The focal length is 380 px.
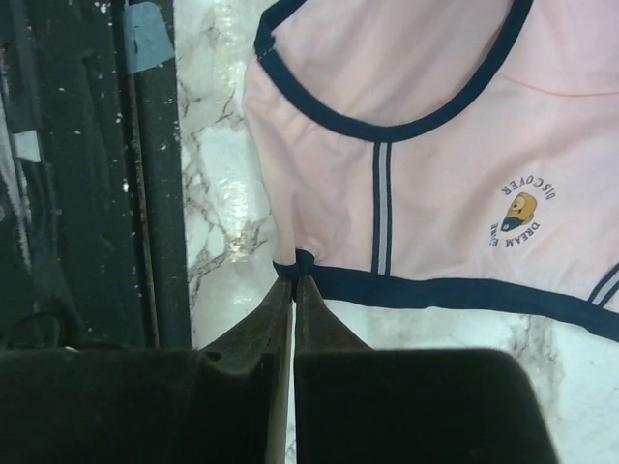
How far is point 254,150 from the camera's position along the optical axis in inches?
7.78

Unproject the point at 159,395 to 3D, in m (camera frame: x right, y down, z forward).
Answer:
(-0.013, 0.014, 0.032)

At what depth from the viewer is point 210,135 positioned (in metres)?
0.197

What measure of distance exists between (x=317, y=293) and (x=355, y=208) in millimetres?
89

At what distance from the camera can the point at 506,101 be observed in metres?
0.185

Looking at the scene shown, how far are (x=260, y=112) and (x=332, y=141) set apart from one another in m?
0.039

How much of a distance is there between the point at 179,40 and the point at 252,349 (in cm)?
16.9

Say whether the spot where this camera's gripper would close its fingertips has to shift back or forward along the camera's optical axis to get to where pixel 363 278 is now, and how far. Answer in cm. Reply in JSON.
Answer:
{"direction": "forward", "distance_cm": 6.0}

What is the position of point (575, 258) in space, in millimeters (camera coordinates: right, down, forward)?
(142, 13, 202)

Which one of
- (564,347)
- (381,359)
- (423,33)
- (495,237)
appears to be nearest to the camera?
(381,359)

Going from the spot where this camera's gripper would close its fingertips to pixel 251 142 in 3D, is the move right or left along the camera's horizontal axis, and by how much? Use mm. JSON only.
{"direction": "left", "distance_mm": 25}

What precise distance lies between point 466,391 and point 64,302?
0.821 feet

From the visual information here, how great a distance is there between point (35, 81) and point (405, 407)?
24.0 centimetres

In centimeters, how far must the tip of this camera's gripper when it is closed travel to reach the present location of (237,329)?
5.8

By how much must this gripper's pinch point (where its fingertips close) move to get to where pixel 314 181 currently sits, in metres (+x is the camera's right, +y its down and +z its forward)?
(0.007, -0.047, 0.049)

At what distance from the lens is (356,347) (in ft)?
0.260

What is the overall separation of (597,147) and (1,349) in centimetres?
35.1

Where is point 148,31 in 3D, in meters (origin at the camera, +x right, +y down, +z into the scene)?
(-0.087, -0.107, 0.199)

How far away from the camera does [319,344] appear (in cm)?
8.1

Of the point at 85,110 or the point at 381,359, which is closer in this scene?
the point at 381,359

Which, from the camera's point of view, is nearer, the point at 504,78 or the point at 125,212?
the point at 504,78

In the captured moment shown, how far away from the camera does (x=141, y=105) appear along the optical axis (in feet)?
0.657

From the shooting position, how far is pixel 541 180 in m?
0.192

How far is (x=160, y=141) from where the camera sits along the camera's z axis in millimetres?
203

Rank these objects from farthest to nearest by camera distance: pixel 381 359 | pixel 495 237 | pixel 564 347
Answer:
pixel 564 347
pixel 495 237
pixel 381 359

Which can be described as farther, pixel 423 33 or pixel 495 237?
pixel 495 237

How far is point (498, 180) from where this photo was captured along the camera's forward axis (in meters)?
0.192
